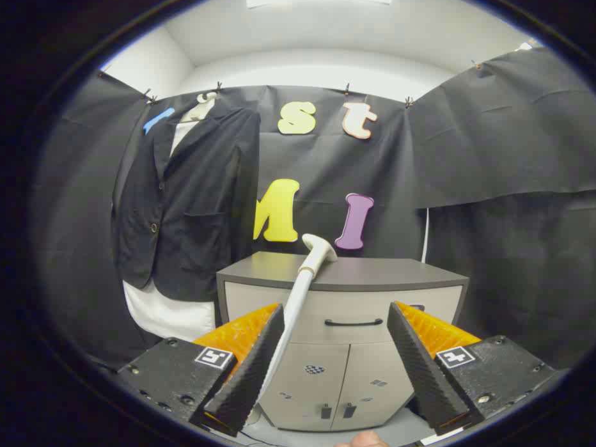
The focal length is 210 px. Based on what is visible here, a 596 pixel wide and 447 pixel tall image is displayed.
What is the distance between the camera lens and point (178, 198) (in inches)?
18.22

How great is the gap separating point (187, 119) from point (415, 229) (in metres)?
1.147

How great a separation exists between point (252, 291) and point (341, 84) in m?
1.348

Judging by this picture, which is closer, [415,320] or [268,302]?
[415,320]

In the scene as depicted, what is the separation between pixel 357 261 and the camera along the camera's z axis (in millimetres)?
603

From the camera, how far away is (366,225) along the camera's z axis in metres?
1.016

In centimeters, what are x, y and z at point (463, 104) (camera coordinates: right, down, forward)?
(65.8, -60.3, 50.2)

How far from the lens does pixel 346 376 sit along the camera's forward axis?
34.7 centimetres

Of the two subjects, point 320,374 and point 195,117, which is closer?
point 320,374

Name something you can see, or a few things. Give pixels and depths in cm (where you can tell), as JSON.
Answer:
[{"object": "white garment steamer wand", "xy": [301, 292], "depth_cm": 31.7}, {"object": "white shirt", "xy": [167, 315]}, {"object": "dark suit jacket", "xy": [186, 204], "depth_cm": 46.3}, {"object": "dark handle", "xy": [353, 323], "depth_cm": 34.5}, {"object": "white cable", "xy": [425, 236]}, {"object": "grey cabinet", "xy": [371, 274], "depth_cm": 43.2}]

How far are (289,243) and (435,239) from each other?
712mm

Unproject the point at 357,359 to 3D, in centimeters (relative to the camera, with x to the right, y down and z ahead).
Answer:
(11.1, 34.6, 34.6)

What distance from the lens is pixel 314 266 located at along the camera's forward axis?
383mm

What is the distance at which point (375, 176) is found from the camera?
38.37 inches

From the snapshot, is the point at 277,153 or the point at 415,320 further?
the point at 277,153

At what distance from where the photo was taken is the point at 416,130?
886 mm

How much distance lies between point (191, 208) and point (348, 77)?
1.308 metres

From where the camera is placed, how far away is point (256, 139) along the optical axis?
54.0 centimetres
